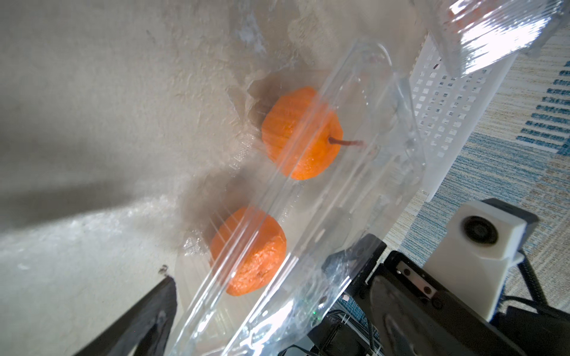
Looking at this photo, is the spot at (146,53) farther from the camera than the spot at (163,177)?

no

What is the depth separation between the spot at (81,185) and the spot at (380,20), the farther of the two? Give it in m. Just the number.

0.104

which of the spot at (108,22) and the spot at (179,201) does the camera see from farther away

spot at (179,201)

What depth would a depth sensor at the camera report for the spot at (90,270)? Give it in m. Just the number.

0.100

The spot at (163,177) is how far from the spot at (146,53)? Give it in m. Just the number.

0.055

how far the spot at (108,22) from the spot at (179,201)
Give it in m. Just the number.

0.082

